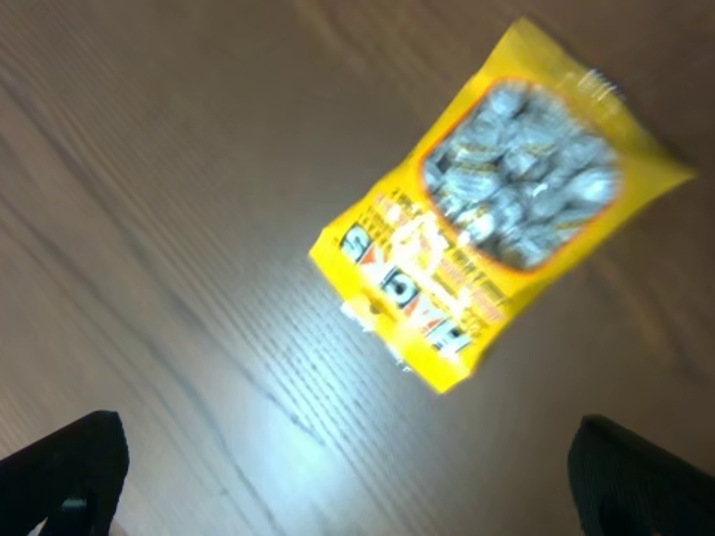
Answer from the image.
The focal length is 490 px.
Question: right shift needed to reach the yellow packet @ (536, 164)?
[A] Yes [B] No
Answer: A

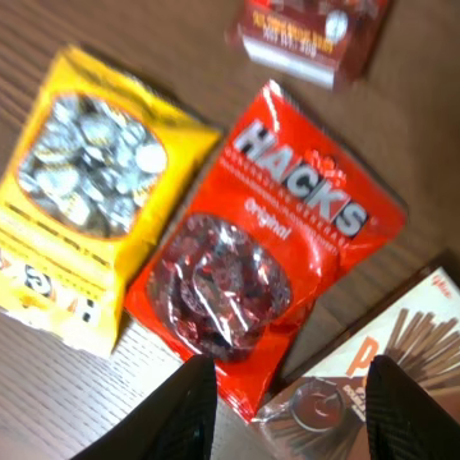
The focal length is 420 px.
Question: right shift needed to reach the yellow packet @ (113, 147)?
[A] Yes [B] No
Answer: B

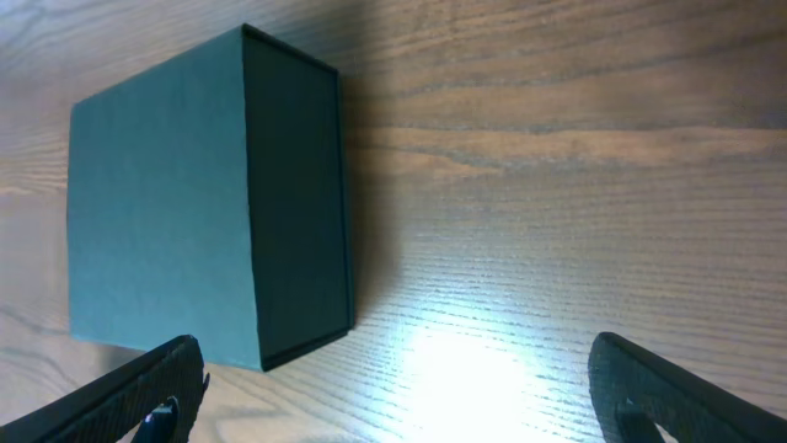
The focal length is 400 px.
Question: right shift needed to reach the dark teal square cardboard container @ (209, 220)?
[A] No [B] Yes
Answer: A

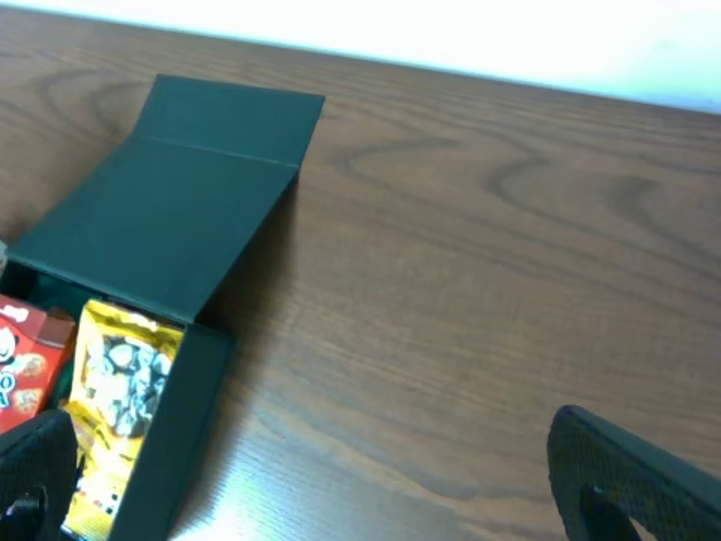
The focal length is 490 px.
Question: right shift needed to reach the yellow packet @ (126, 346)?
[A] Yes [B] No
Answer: B

